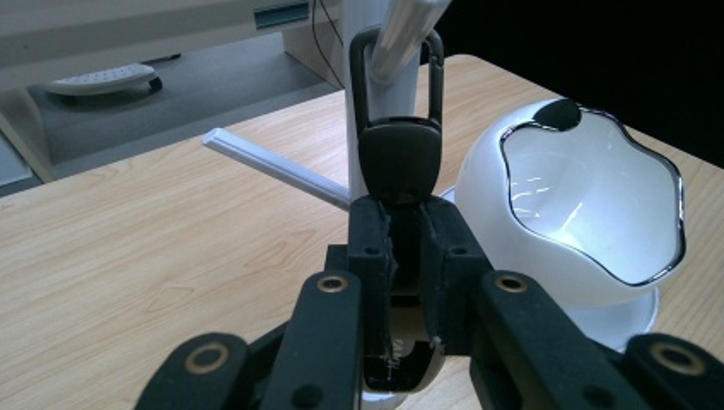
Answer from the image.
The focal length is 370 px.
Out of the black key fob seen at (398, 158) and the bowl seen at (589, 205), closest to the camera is the black key fob.
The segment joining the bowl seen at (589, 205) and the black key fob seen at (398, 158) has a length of 9 in.
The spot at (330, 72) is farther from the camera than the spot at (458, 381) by 59 in.
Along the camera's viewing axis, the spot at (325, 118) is 17 in out.
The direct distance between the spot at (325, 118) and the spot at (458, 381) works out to 12 in.
